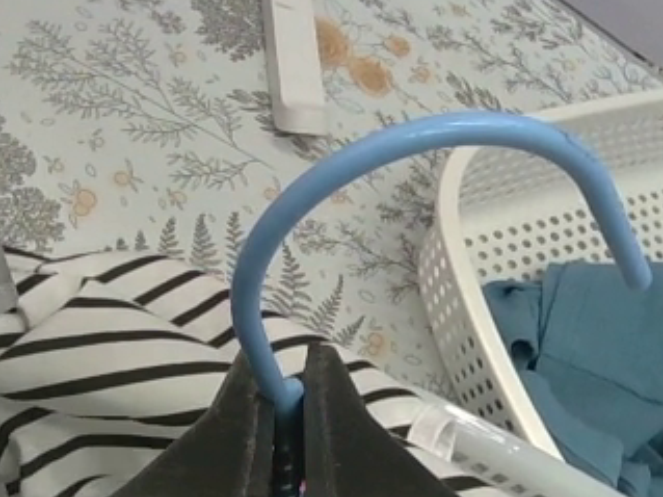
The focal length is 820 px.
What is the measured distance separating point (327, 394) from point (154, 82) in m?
0.417

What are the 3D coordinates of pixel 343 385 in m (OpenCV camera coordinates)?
(0.002, 0.020, 0.119)

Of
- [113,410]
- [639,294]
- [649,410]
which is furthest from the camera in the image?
[639,294]

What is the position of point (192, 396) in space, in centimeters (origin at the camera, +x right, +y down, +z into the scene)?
(-4.9, 5.2, 28.6)

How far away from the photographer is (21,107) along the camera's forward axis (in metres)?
0.459

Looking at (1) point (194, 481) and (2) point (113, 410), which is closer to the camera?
(1) point (194, 481)

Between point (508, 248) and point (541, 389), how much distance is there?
0.143 meters

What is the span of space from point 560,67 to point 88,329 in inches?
17.80

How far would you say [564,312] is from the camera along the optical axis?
0.465 m

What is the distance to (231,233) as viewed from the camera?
1.547 feet

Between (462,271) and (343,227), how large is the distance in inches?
4.41

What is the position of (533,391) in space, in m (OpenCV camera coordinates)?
(0.099, 0.071, 0.405)

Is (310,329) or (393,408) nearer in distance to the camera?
(393,408)

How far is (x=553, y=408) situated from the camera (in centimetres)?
39.7

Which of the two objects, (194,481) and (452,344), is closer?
(194,481)

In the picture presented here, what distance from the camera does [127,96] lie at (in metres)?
0.486

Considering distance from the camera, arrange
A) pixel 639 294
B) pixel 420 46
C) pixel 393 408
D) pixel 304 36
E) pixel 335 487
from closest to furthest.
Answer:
pixel 335 487
pixel 393 408
pixel 639 294
pixel 304 36
pixel 420 46

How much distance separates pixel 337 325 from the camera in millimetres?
469

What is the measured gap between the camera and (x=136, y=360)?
29.3 centimetres

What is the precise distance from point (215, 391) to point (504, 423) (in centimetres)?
19.0

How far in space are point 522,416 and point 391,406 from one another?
78 mm

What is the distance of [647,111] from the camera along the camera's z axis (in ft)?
1.701

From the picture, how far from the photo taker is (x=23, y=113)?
458 mm
